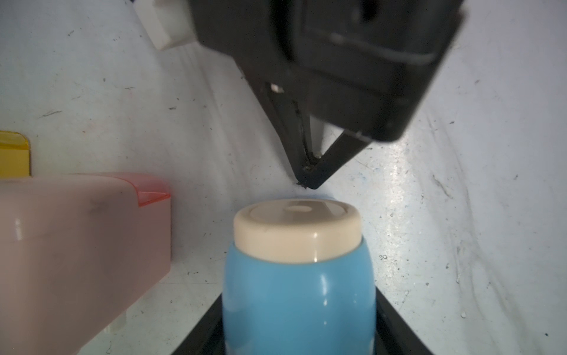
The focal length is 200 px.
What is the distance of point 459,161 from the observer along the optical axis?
131 millimetres

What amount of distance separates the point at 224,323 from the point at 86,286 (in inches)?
2.51

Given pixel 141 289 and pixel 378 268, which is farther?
pixel 378 268

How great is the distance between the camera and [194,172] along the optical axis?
132 mm

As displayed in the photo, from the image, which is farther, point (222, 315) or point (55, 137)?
point (55, 137)

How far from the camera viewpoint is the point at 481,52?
0.410 feet

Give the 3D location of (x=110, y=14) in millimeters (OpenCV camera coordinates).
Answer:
(-111, -95, 123)

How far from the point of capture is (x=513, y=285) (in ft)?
0.453

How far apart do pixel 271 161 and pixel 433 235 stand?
120 mm

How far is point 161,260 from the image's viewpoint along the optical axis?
0.126 meters

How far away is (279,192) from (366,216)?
60 mm

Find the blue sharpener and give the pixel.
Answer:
(297, 271)

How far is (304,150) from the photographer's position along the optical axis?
106 mm

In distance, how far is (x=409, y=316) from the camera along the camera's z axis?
0.141 m

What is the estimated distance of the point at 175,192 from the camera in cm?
13.3

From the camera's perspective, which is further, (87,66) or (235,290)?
(87,66)

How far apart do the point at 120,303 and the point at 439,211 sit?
19.1 centimetres

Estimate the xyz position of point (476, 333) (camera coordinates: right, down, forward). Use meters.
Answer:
(0.134, 0.105, 0.142)
